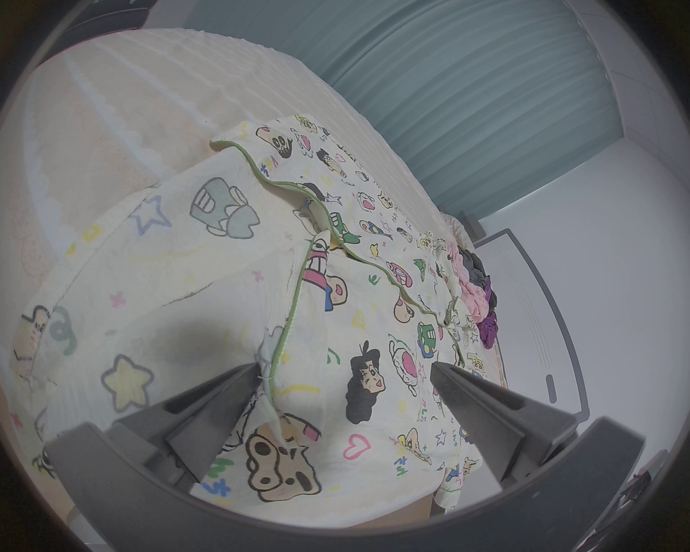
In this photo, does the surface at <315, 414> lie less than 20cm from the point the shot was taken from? Yes.
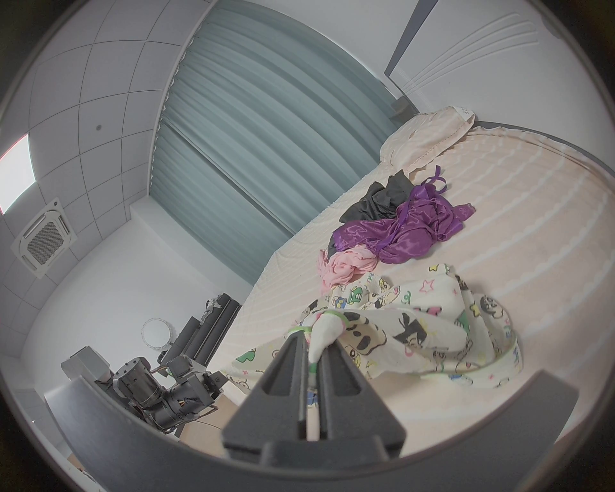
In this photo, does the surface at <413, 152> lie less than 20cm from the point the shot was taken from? No.
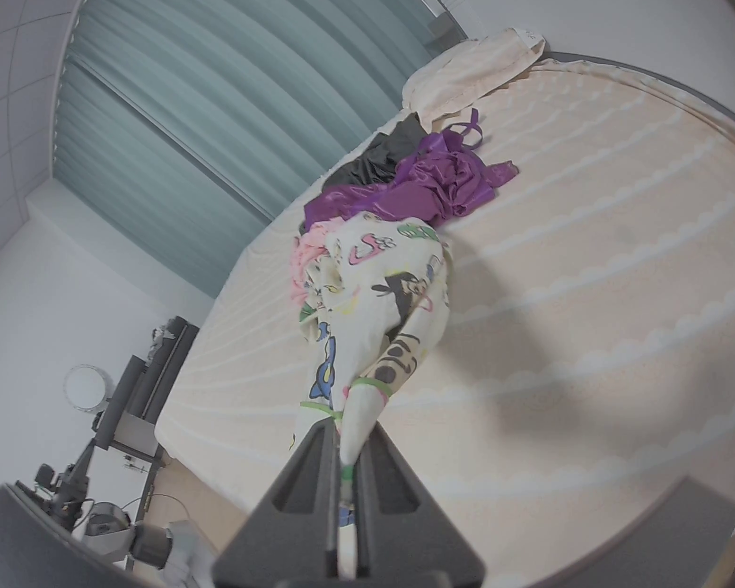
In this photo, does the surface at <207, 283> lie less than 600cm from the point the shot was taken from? Yes.
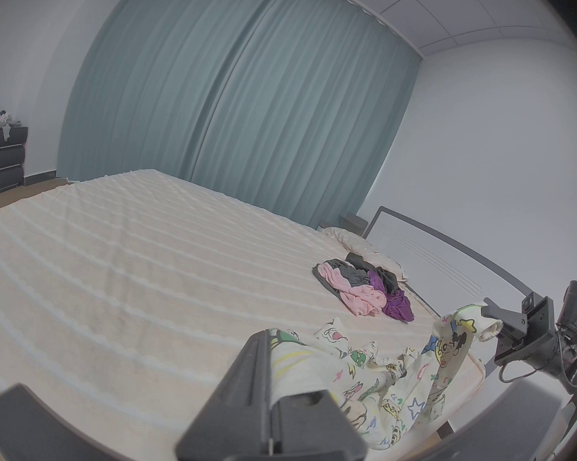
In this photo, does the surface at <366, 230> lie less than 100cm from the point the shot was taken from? No.
